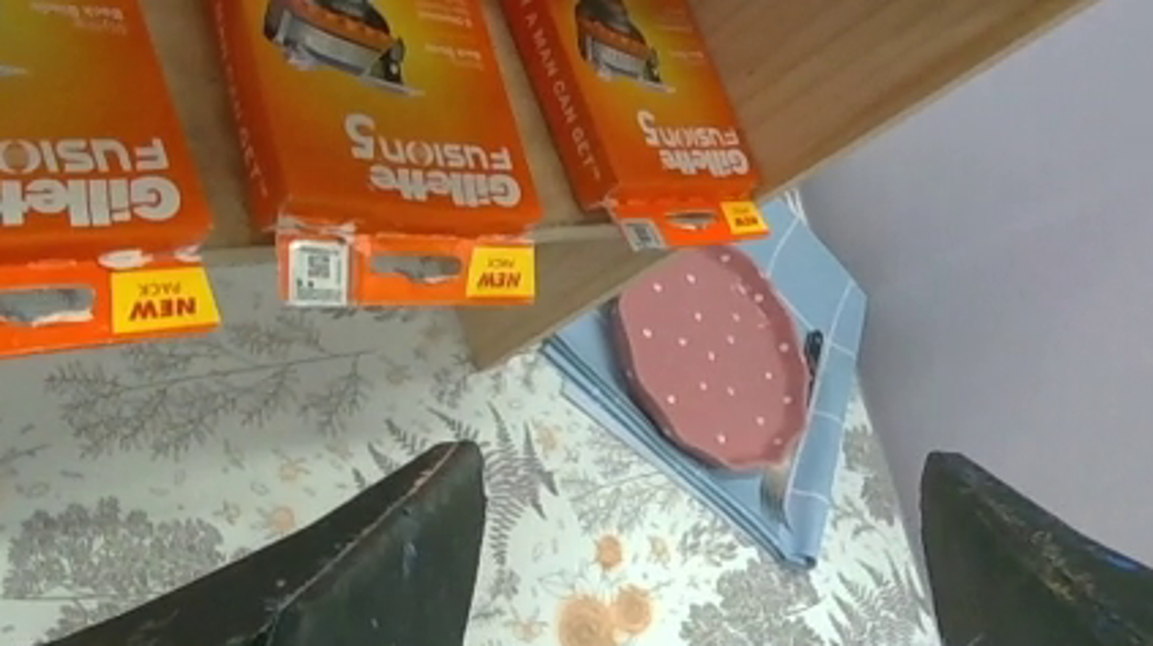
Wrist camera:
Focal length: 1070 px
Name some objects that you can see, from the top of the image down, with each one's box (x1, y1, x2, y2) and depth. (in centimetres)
blue cloth napkin: [542, 202, 867, 567]; 94.8 cm
pink plate: [613, 248, 810, 472]; 79.9 cm

